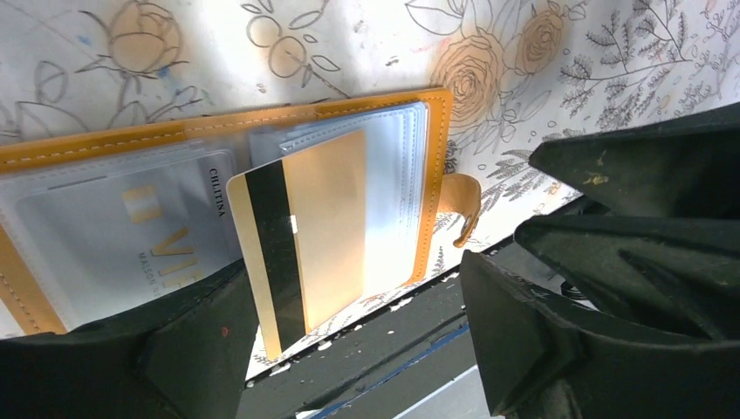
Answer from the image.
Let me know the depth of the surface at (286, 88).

about 12.3 cm

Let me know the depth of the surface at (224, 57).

about 11.0 cm

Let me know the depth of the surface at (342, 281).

about 15.9 cm

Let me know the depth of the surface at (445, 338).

about 25.9 cm

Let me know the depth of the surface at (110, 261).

about 11.6 cm

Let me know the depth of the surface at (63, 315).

about 11.7 cm

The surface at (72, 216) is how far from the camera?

about 10.5 cm

